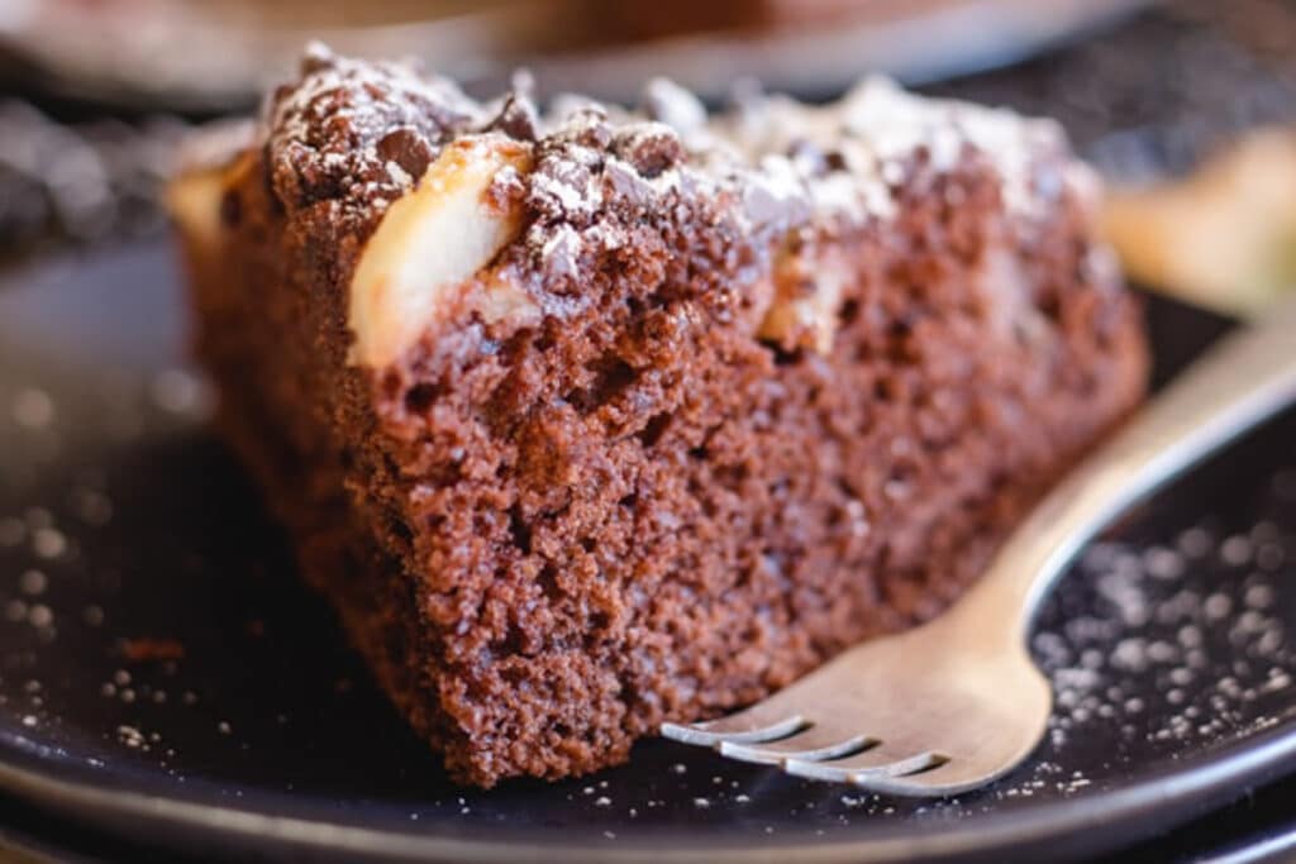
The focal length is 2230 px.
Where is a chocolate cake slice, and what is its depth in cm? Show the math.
Location: (646, 382)
Opposite edges: (225, 397), (1143, 359)
Size in the image = sqrt((1143 - 225)^2 + (397 - 359)^2) = 919 px
True size: about 9.5 cm
Distance = focal length * true size / size in the image = 2230 * 9.5 / 919 = 23.1 cm
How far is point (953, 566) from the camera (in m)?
0.26
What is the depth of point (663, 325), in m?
0.22
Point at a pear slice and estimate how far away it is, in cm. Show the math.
Location: (429, 248)
Opposite edges: (352, 362), (504, 142)
Size in the image = sqrt((504 - 352)^2 + (362 - 142)^2) = 267 px
True size: about 2.5 cm
Distance = focal length * true size / size in the image = 2230 * 2.5 / 267 = 20.9 cm
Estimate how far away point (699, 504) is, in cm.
23.2
